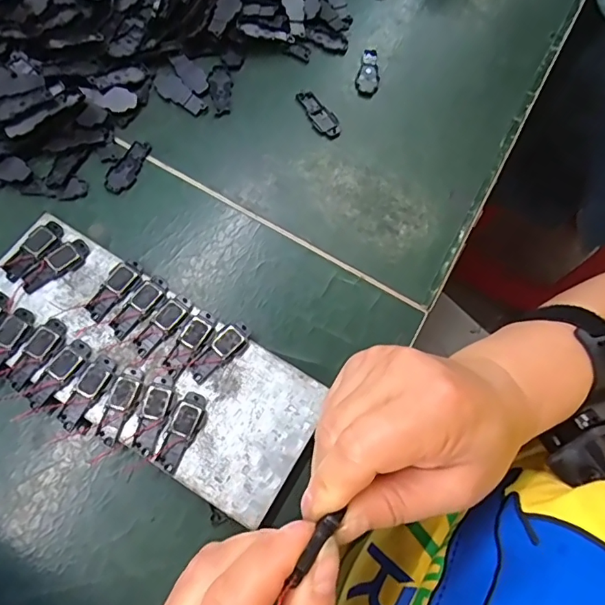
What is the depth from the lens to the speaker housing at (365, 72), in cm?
34.8
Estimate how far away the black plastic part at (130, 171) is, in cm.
30.6
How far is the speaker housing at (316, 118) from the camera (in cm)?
33.2
